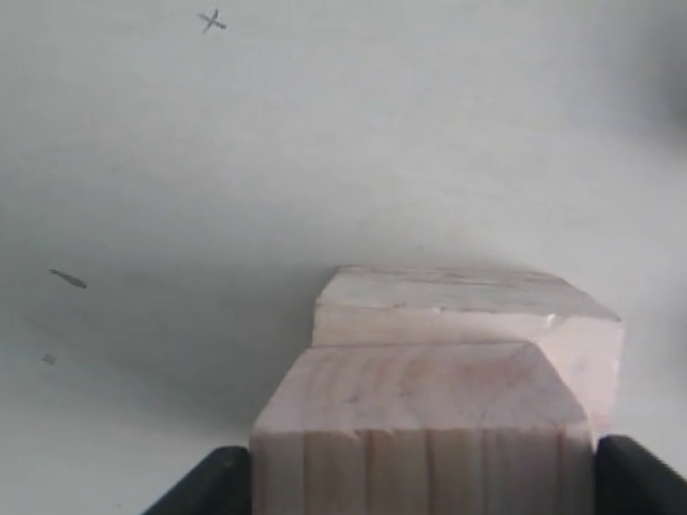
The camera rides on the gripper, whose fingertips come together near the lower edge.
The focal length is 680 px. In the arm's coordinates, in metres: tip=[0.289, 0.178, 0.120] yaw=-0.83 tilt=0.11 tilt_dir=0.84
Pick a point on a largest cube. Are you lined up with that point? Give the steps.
Largest cube: pixel (462, 308)
Where the gripper would land: (419, 495)
Offset right in the picture ≈ 0.012 m
Offset up in the picture ≈ 0.019 m
Picture right, in the arm's axes = (cos(yaw), sin(yaw)) = (cos(-0.83), sin(-0.83)) = (0.675, -0.738)
Picture up, in the arm's axes = (-sin(yaw), cos(yaw)) = (0.738, 0.675)
Move = offset right × picture right + offset up × picture up = 0.012 × (0.675, -0.738) + 0.019 × (0.738, 0.675) = (0.022, 0.004) m
Goal = tip + move = (0.289, 0.178) + (0.022, 0.004) = (0.311, 0.182) m
Length of the move = √(0.022² + 0.004²) = 0.022 m
Lined up (within 0.02 m)? 0.022 ≥ 0.02, so no
